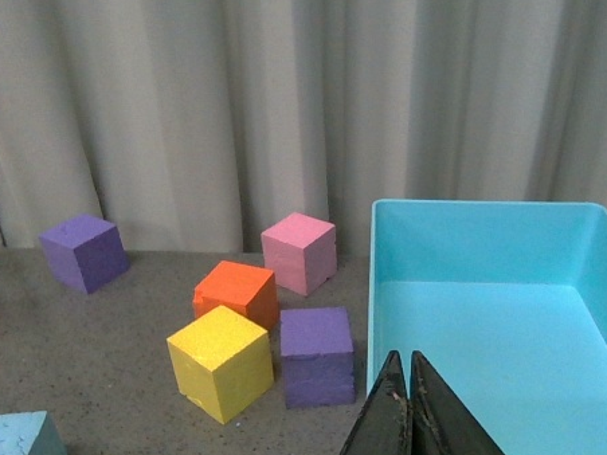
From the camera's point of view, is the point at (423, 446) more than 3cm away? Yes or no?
yes
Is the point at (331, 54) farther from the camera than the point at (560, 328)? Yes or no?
yes
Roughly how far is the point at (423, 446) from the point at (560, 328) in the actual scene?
50.8cm
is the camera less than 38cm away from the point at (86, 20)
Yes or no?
no
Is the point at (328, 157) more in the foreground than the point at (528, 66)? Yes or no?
no
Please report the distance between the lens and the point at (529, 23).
53.6cm
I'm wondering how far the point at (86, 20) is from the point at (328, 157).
30.2cm
